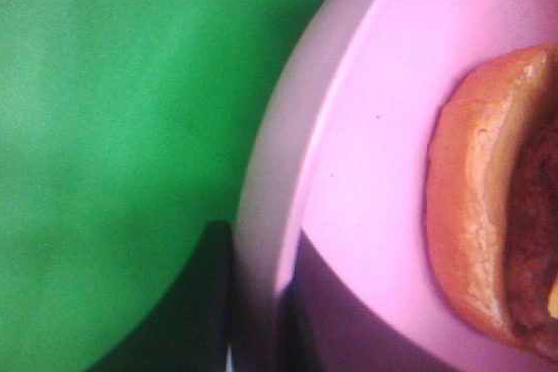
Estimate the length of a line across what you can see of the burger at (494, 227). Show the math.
Actual size: about 8.7 cm
Edge pixels: (494, 59), (494, 338)
Size in the image = 338 - 59 = 279 px
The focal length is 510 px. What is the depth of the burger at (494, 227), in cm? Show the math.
Distance from the camera = focal length * actual size / size in the image = 510 * 8.7 / 279 = 15.9 cm
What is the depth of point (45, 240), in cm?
16.8
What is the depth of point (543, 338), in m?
0.151
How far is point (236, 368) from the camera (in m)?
0.099
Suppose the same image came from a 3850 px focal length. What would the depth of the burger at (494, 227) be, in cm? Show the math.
Distance from the camera = focal length * actual size / size in the image = 3850 * 8.7 / 279 = 120.1 cm
